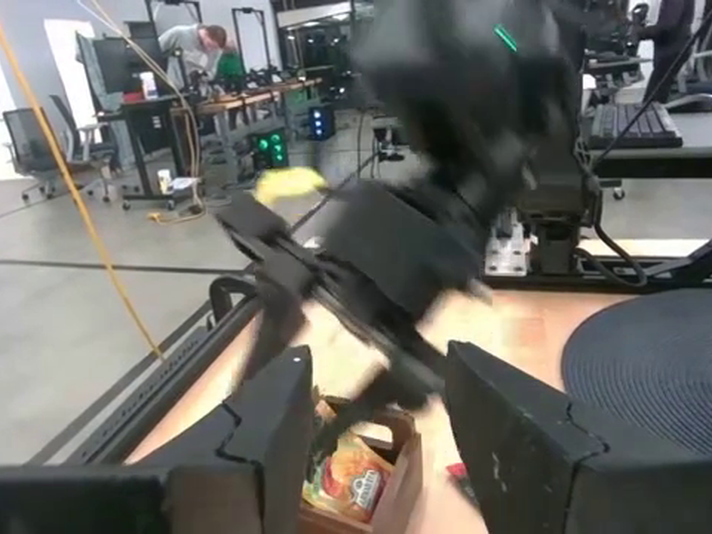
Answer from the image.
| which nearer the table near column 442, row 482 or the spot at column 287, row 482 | the spot at column 287, row 482 |
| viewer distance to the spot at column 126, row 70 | 392.9 cm |
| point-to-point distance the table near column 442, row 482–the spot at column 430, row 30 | 30.1 cm |
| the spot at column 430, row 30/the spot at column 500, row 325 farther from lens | the spot at column 500, row 325 |
